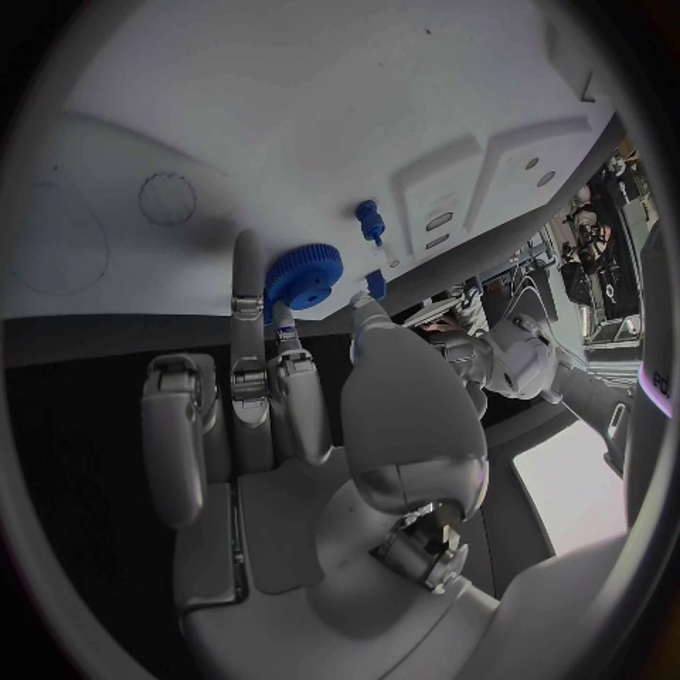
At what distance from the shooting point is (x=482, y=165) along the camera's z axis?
82mm

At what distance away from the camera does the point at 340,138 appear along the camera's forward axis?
0.06 m

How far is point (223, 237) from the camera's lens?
8.4cm

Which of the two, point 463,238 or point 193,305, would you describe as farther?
point 463,238

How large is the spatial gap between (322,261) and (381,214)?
1.91 inches

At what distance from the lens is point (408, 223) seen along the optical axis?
12.3 centimetres

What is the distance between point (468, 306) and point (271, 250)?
1.54 meters

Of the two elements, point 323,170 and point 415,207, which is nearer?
point 323,170

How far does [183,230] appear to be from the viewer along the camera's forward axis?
0.218 ft

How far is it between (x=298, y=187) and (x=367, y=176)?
0.118ft

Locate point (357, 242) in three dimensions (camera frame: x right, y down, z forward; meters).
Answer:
(0.018, -0.061, 0.142)

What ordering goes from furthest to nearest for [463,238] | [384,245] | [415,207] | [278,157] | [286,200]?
1. [463,238]
2. [384,245]
3. [415,207]
4. [286,200]
5. [278,157]

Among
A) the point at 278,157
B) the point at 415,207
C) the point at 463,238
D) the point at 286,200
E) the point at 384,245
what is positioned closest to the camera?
the point at 278,157

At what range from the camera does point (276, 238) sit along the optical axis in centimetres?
10.4

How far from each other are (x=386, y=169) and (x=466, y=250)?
25.7 cm

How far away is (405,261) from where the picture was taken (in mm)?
209

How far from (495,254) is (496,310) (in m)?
1.15

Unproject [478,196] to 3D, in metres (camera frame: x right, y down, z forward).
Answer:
(0.115, -0.093, 0.110)

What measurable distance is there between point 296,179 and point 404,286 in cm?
30.9

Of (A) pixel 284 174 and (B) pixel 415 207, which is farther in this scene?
(B) pixel 415 207

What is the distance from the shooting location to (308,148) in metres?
0.06

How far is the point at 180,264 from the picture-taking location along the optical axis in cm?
8.2

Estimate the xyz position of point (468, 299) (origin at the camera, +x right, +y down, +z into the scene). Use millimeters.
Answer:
(996, -243, 1204)
